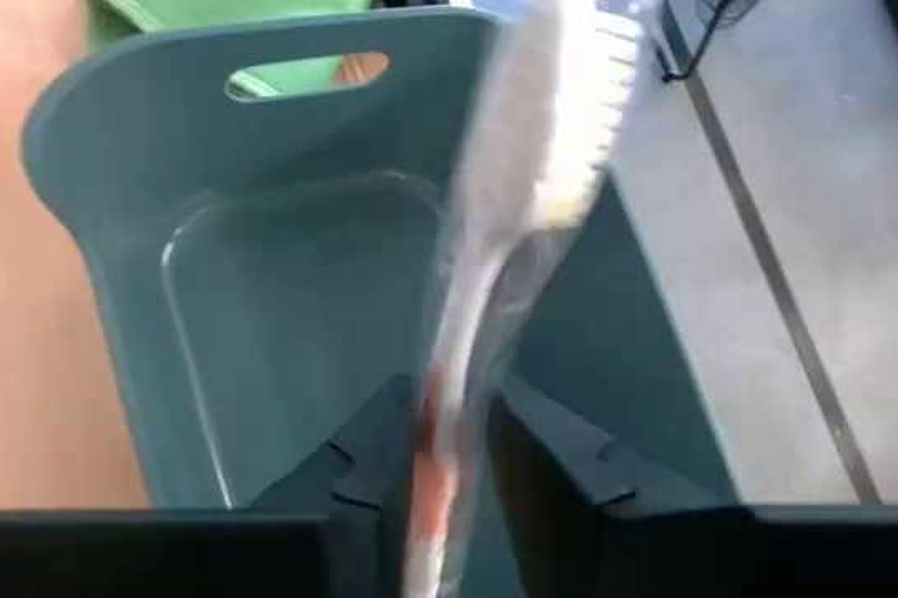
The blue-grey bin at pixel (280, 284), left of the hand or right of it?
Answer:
Left.
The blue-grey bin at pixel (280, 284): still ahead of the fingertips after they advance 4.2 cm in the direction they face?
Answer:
yes
